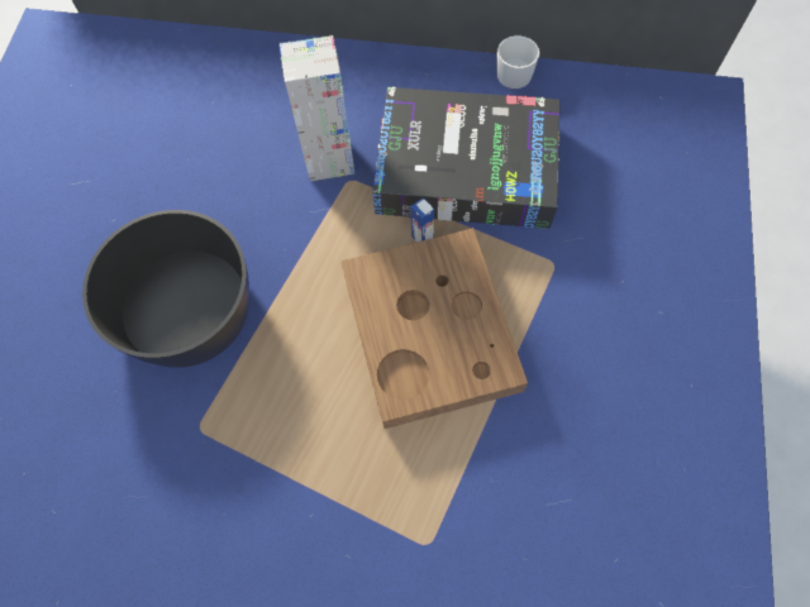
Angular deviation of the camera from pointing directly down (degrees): 23°
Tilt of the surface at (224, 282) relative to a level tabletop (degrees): 0°
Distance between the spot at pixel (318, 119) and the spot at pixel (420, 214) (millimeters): 151 mm
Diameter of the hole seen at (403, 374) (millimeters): 55 mm
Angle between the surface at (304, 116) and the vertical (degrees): 0°
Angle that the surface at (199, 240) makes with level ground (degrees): 78°
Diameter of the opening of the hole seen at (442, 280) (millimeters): 14 mm
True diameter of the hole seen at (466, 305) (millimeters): 33 mm
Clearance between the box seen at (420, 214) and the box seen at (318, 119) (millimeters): 112 mm
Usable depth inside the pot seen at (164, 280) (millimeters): 67 mm
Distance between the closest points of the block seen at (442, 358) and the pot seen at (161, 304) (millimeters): 102 mm
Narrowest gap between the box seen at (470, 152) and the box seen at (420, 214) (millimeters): 13 mm
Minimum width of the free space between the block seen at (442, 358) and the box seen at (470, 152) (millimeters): 25 mm
